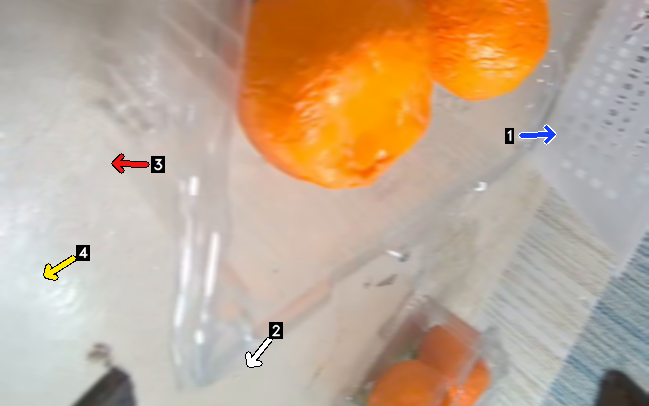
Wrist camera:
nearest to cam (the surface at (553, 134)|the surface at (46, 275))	the surface at (46, 275)
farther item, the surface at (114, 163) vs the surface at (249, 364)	the surface at (249, 364)
